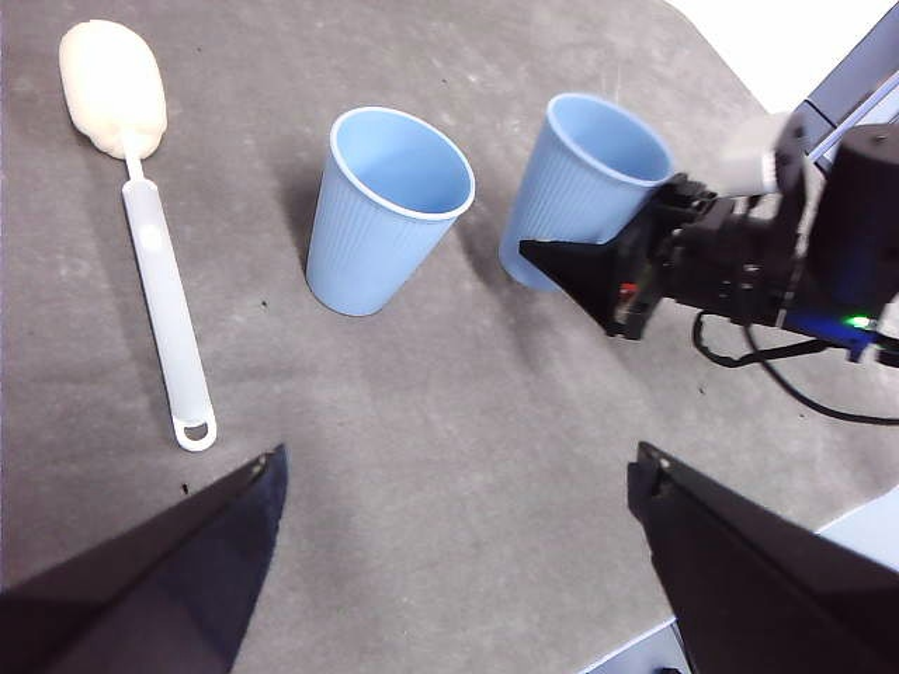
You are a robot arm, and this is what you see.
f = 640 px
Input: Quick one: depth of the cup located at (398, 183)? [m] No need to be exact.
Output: 0.40 m
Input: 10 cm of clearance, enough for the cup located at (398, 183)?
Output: yes
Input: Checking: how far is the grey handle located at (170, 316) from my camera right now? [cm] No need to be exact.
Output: 33 cm
